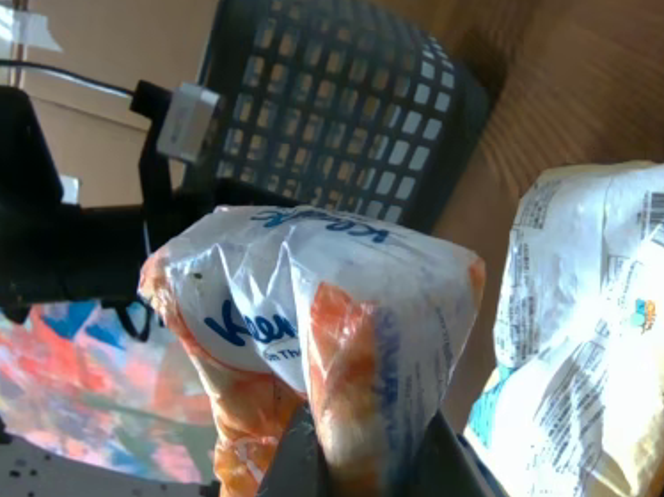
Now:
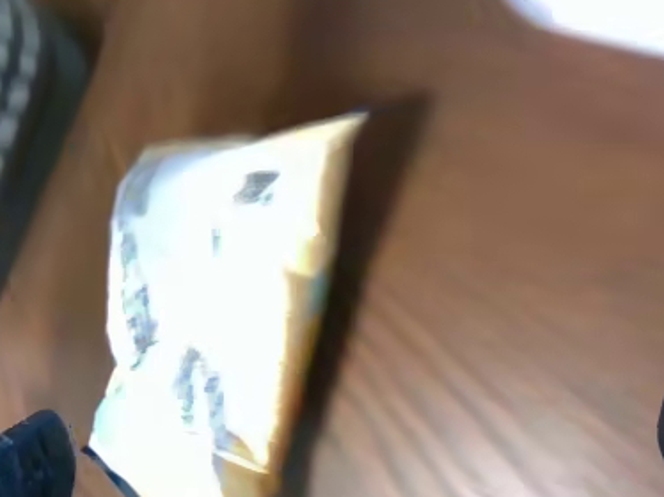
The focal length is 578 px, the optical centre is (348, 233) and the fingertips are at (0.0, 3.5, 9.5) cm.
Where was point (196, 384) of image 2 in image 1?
[572, 397]
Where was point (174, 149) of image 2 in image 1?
[574, 171]
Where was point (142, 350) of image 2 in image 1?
[523, 356]
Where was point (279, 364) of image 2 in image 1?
out of view
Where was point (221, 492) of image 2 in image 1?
out of view
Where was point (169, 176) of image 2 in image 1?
[568, 195]
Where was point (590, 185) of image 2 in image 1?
out of view
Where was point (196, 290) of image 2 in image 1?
[582, 307]
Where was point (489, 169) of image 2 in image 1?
out of view
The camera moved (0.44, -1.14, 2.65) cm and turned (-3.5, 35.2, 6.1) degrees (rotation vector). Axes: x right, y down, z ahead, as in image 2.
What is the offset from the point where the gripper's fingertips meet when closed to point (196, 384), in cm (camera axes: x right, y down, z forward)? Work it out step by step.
Match in image 1: (572, 397)
Lens distortion: small
With the camera's turn undone = (572, 397) rotated by (3.5, -35.2, -6.1) degrees = (217, 348)
Parallax in y = 348 - 384 = -36 px
Pixels from centre = 348 - 233 = 115 px
Depth = (focal length × move down - pixels from centre × move ahead) / parallax = (578 × (-1.14) - 115 × 2.65) / (-36) = (-658.92 - 304.75) / (-36) = -963.67 / (-36) = 26.8 cm
Right of the camera = (x - centre x) × depth / focal length = (196 - 348) × 26.8 / 578 = -7.0 cm
Down from the camera = (y - centre y) × depth / focal length = (384 - 233) × 26.8 / 578 = 7.0 cm
Offset = (right, down, depth) - fingertips = (-7.0, 7.0, 26.8) - (0.0, 3.5, 9.5) = (-7.0, 3.5, 17.3) cm
Between the fingers? no
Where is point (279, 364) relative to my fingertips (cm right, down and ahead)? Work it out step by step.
Match in image 1: out of view, so can't triangulate
Depth ≈ 24.5 cm
Right of the camera = (x - centre x) × depth / focal length = (279 - 348) × 24.5 / 578 = -2.9 cm
Down from the camera = (y - centre y) × depth / focal length = (364 - 233) × 24.5 / 578 = 5.6 cm
Offset = (right, down, depth) - fingertips = (-2.9, 5.6, 24.5) - (0.0, 3.5, 9.5) = (-2.9, 2.1, 15.0) cm
Between the fingers? no
